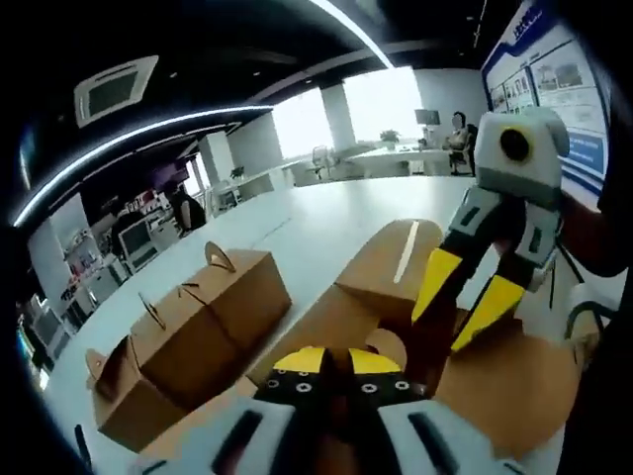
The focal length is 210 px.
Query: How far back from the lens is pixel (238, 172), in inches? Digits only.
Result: 147.4
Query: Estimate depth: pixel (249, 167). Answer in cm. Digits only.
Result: 508.1
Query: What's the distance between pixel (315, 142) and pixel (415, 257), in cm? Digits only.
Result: 486.6
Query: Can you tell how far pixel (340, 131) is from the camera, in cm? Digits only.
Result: 390.8
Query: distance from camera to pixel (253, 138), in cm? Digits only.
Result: 461.7
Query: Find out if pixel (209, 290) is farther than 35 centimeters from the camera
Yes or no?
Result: no
